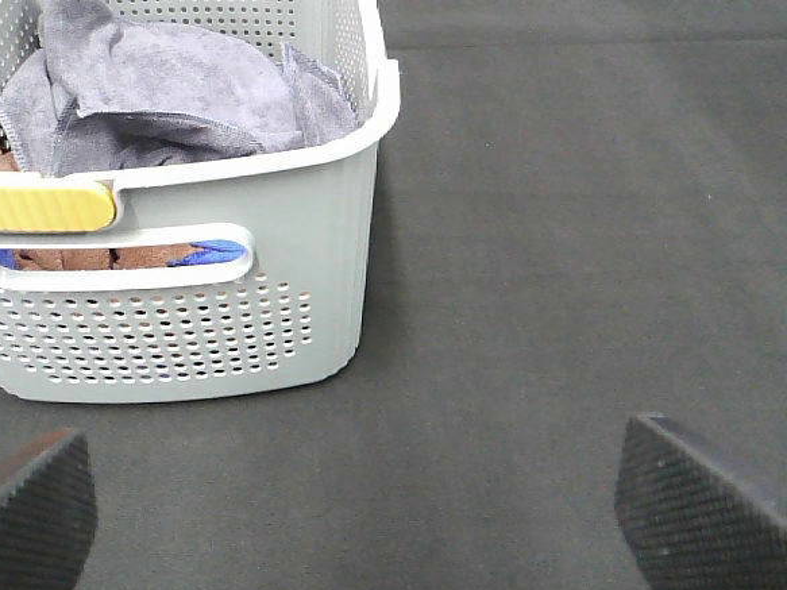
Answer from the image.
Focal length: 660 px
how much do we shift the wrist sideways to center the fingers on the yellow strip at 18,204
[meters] 0.127 to the left
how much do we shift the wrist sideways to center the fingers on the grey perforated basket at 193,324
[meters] 0.079 to the left
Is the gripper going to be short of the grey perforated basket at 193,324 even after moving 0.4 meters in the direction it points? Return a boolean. False
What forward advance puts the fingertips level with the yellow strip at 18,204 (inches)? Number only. 6.1
